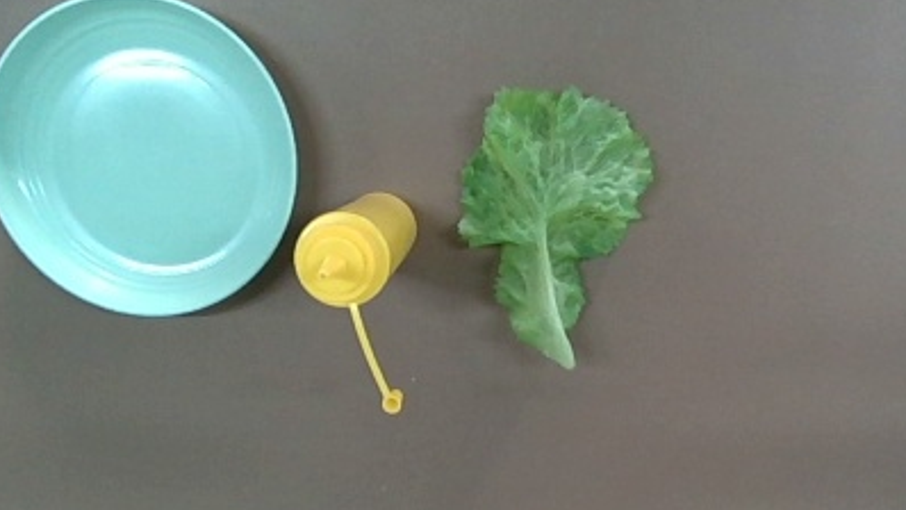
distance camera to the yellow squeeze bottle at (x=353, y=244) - 42.5 centimeters
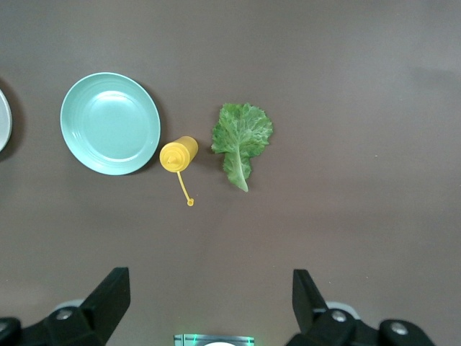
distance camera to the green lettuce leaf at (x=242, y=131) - 54.9 centimeters
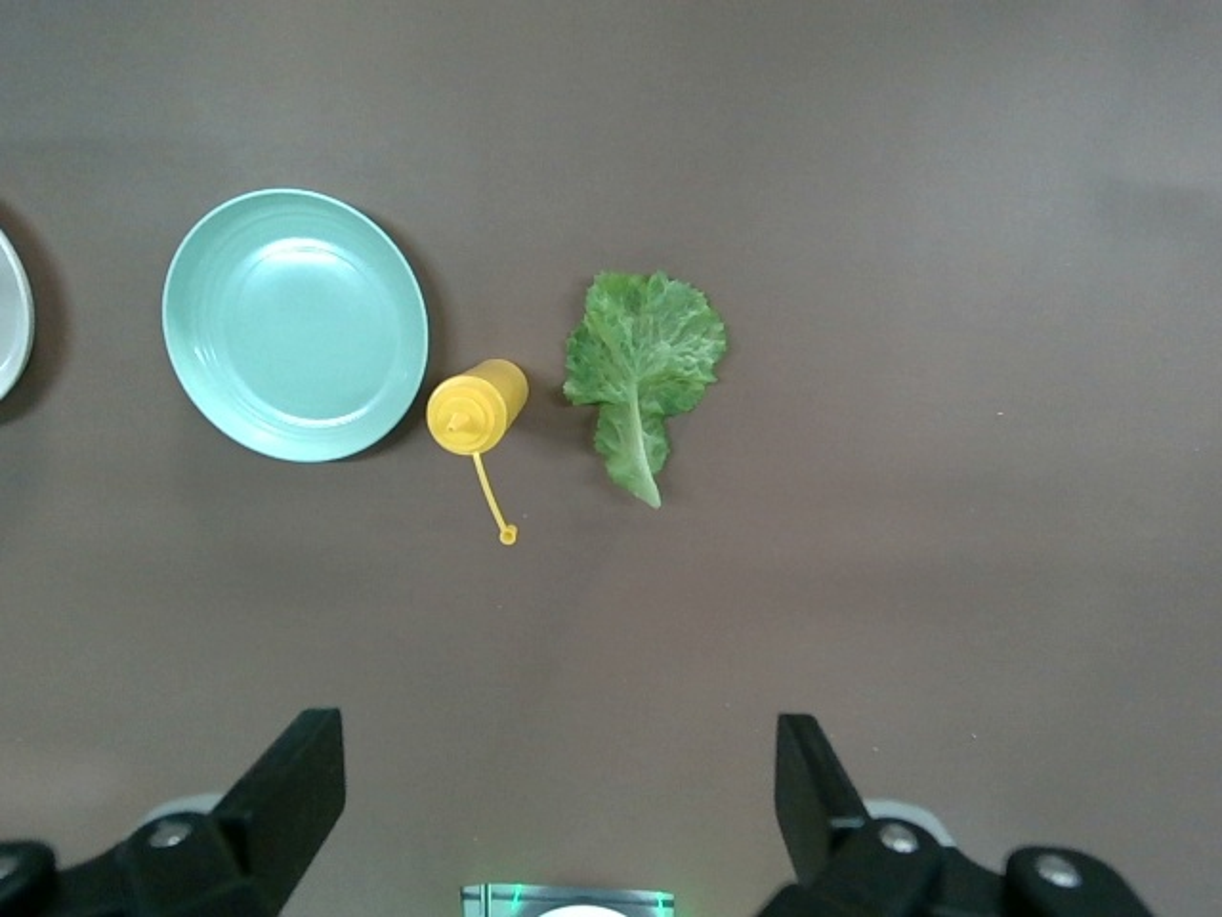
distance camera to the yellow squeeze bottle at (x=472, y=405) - 42.6 centimeters
